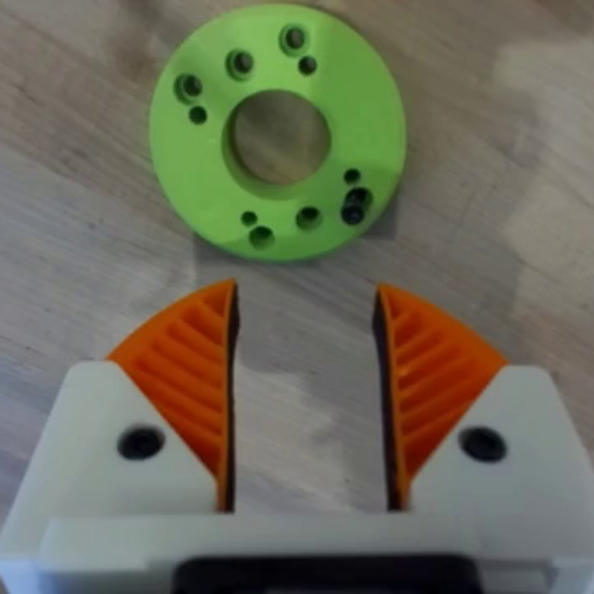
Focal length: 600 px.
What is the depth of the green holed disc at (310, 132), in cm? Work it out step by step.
True size ≈ 8.9 cm
Endpoints: (150, 132), (405, 132)
Apparent size = 405 - 150 = 255 px
Depth = focal length * true size / apparent size = 600 * 8.9 / 255 = 20.9 cm
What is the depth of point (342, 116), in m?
0.208
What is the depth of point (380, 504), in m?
0.307
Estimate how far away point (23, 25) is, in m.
0.216
